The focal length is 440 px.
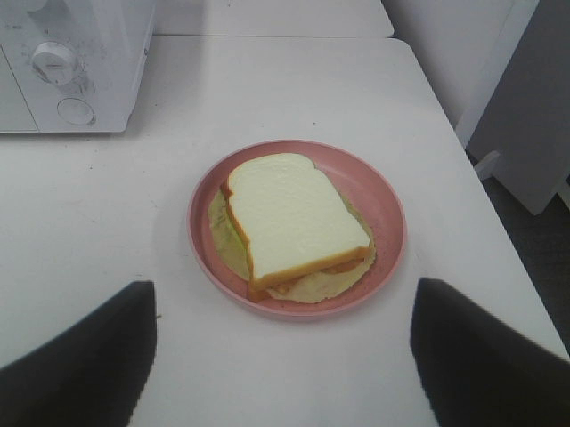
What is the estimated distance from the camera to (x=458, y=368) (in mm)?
96

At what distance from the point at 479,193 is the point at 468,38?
0.212 meters

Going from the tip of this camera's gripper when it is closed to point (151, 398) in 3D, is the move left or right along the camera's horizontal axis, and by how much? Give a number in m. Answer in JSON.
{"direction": "left", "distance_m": 0.099}

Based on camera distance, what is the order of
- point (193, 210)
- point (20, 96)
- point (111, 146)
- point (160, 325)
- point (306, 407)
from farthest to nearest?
point (111, 146), point (20, 96), point (193, 210), point (160, 325), point (306, 407)

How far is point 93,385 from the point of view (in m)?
0.083

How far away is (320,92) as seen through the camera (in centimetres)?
60.9

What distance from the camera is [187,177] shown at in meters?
0.488

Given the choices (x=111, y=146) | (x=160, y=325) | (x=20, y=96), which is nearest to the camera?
(x=160, y=325)

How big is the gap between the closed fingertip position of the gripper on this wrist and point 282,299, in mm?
260

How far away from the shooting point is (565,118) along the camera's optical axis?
1109 mm

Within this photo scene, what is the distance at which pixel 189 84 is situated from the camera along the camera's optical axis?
1.984 ft

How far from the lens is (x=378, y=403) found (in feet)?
1.113

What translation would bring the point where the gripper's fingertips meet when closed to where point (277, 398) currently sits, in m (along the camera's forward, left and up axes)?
(0.217, 0.006, -0.122)

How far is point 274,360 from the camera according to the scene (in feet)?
1.170

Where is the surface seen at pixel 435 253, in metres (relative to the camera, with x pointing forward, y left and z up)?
(0.437, -0.148, -0.057)

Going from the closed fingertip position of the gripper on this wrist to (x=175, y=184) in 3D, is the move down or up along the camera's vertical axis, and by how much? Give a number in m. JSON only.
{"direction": "up", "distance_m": 0.044}

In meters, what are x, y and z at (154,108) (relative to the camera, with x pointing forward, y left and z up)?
(0.566, 0.165, 0.112)

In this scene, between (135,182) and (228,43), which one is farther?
(228,43)

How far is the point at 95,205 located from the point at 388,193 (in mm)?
297

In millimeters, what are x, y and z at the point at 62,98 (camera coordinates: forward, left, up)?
(467, 231, 102)

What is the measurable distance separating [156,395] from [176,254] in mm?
126

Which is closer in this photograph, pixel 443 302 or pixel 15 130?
pixel 443 302

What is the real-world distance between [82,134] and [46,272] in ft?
0.619

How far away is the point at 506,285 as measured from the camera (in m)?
0.419

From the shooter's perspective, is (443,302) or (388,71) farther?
(388,71)

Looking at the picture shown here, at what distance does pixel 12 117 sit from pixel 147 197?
0.171 meters

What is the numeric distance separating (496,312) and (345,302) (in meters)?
0.137
